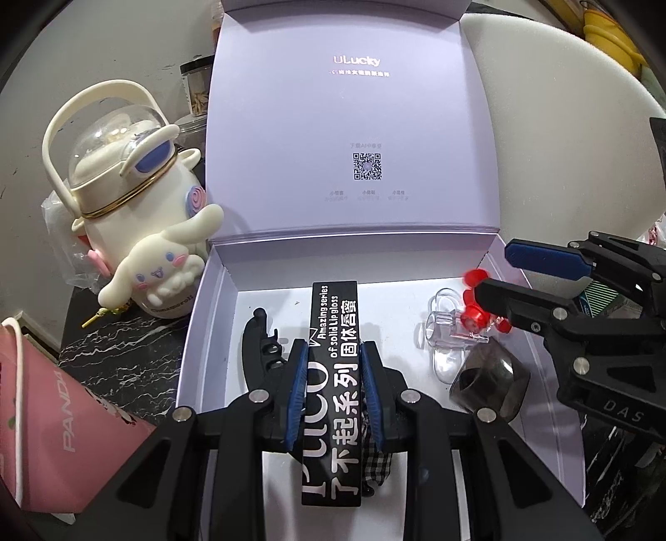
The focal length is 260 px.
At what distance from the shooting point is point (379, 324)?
188 millimetres

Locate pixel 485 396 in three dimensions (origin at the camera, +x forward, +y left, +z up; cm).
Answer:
(12.4, -9.4, -7.0)

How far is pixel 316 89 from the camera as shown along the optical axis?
0.142 metres

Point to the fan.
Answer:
(472, 308)

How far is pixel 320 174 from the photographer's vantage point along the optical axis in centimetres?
15.7

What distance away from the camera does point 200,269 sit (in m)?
0.149

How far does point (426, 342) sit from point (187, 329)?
7.59 inches

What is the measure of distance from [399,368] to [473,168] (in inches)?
6.27

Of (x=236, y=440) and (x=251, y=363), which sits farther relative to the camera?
(x=251, y=363)

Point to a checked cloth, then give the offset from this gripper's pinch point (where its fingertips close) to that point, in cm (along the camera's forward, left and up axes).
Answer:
(376, 457), offset (-1.4, -2.5, -6.4)

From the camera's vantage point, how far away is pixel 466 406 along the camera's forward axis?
13.8 centimetres

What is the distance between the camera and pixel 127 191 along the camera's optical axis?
0.331 feet

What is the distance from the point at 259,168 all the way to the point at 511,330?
0.716 ft

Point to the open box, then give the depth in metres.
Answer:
[217, 333], 0.156 metres

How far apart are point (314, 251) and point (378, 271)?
0.183 ft

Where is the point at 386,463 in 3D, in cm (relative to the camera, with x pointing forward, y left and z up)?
(11.6, -3.1, -10.4)

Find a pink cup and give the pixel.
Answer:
(50, 416)

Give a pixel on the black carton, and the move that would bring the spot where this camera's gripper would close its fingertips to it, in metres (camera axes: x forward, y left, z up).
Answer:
[335, 374], offset (-0.026, -0.002, -0.005)

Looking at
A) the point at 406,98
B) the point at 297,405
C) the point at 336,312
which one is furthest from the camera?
the point at 406,98

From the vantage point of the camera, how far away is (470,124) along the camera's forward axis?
15.1 cm

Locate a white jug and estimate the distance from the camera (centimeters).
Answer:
(137, 217), 11.1 centimeters

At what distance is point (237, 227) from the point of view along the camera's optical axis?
162 millimetres

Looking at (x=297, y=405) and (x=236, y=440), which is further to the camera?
(x=297, y=405)
